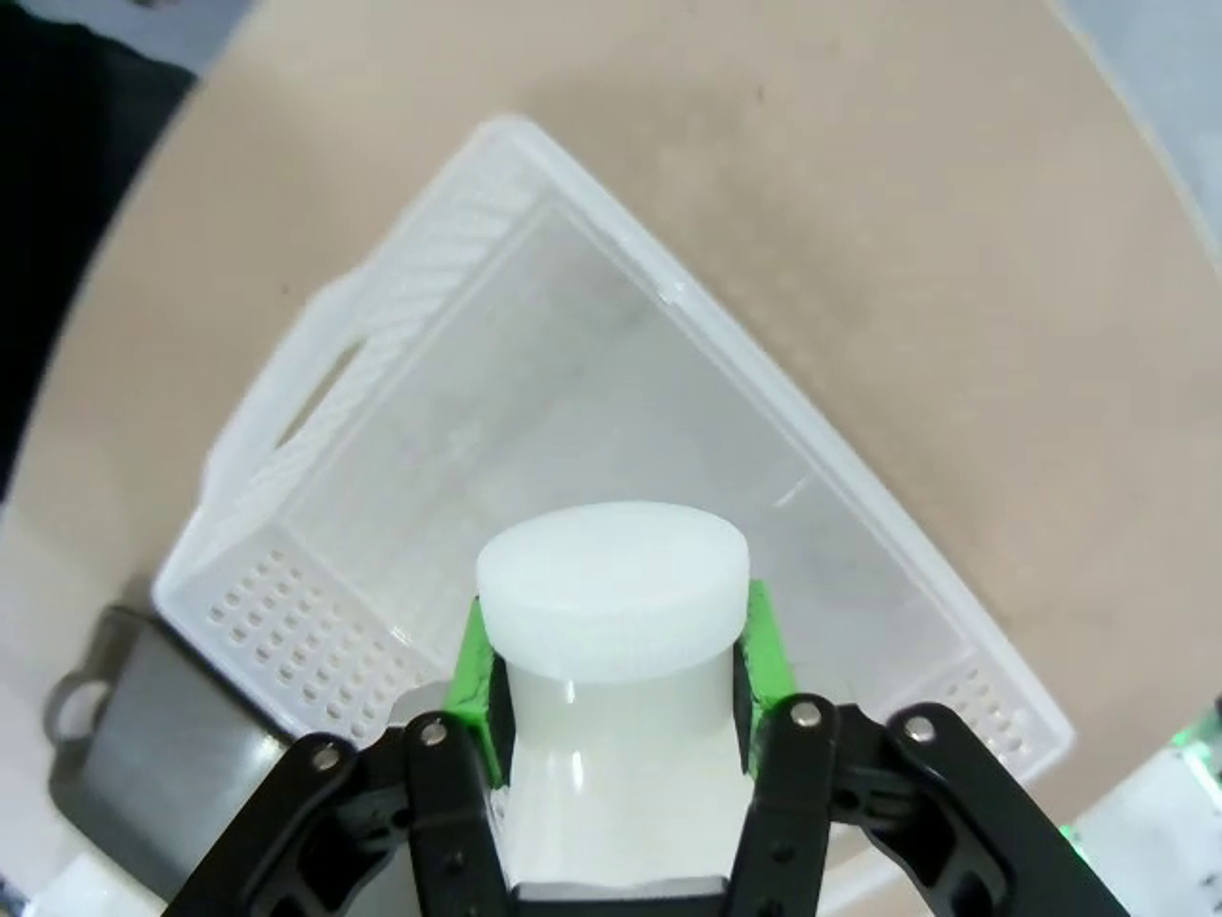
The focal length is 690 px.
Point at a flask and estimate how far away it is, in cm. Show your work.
Location: (611, 585)
Edges: (510, 697), (732, 693)
Span in pixels = √((732 - 510)² + (697 - 693)²) = 222 px
Actual span ≈ 4.2 cm
Depth = focal length × actual span / span in pixels = 690 × 4.2 / 222 = 13.1 cm
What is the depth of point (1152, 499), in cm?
25.4
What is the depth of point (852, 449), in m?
0.255
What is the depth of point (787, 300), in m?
0.240
